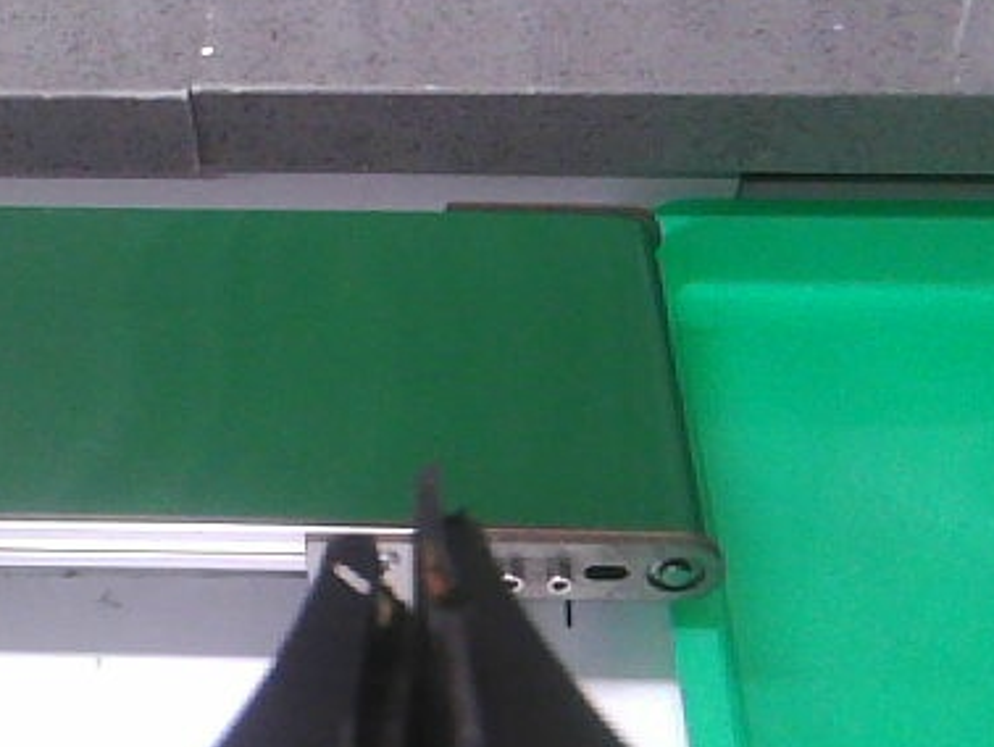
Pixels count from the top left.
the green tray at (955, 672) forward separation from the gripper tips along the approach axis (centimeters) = 24.4
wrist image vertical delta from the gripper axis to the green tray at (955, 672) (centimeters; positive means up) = -19.0
